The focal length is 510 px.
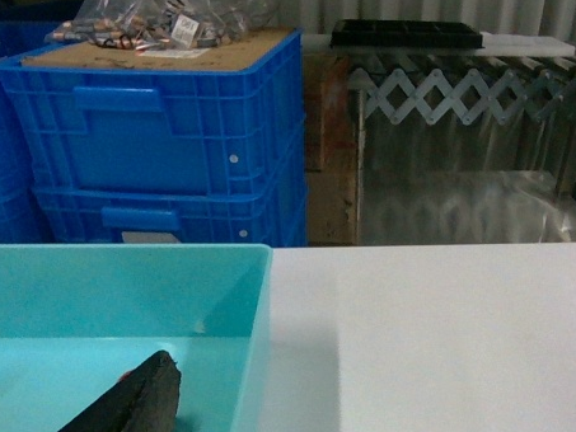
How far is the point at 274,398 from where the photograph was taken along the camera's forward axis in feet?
1.41

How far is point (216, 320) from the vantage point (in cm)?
48.3

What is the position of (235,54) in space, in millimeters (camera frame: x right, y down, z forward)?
(-75, -238, 784)

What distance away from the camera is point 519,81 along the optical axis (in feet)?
4.82

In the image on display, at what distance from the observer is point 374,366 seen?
458 millimetres

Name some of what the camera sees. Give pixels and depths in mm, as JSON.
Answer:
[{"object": "folding conveyor", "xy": [486, 93], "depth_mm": 1484}]

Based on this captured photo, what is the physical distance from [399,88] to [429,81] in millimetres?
87

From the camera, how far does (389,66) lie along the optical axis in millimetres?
1519

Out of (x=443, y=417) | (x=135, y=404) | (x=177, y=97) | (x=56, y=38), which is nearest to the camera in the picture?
(x=135, y=404)

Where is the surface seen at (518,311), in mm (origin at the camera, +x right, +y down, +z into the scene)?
(246, 103, 522)

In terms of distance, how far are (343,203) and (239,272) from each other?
68.4 cm

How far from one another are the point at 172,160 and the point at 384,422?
427mm

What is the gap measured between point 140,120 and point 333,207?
21.72 inches

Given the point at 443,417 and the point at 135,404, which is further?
the point at 443,417

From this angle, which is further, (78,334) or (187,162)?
(187,162)

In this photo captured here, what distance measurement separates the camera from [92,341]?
1.639 ft

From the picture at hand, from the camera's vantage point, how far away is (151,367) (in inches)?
3.66

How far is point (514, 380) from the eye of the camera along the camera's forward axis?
43.4 centimetres
